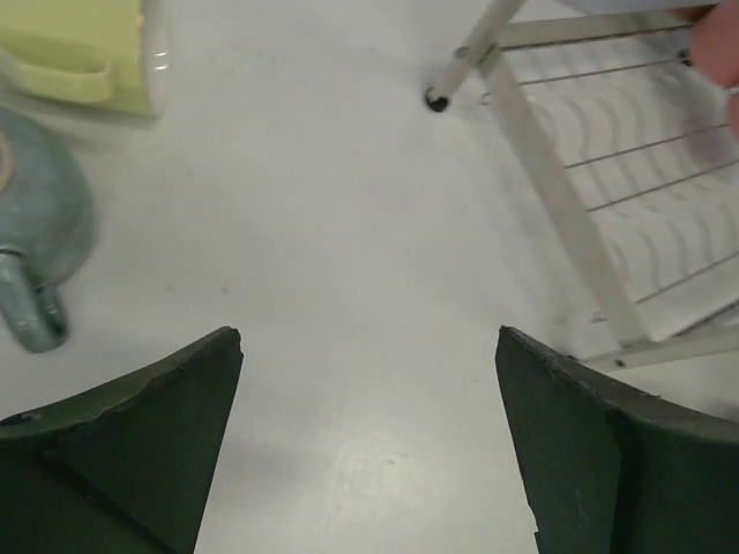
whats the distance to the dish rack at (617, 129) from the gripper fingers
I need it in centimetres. 41.7
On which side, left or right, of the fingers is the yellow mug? left
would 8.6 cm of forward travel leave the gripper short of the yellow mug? Yes.
